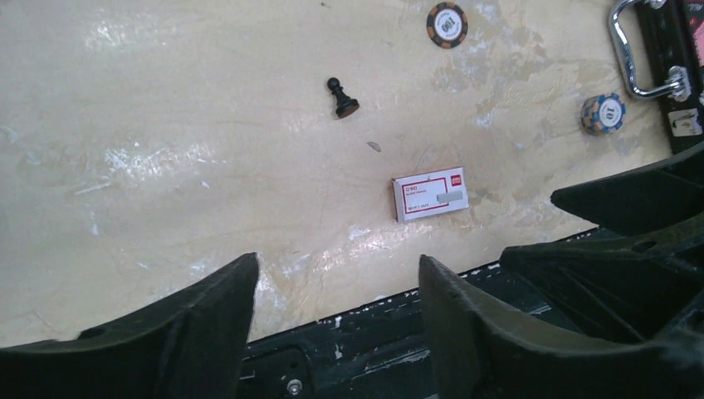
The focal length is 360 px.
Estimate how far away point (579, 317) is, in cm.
18.9
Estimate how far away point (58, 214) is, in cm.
26.9
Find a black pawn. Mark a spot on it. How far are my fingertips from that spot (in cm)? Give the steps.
Where the fingertips would meet: pixel (338, 261), depth ~ 14.8 cm
Black pawn: pixel (348, 104), depth ~ 29.3 cm
Forward = object depth - fingertip depth = 29.3 - 14.8 = 14.5 cm
Right of the fingertips ~ 0.0 cm
Down from the fingertips ~ -10.5 cm
Distance = sqrt(forward**2 + right**2 + down**2) = sqrt(14.5**2 + 0.0**2 + (-10.5)**2) = 17.9 cm
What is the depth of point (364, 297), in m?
0.334
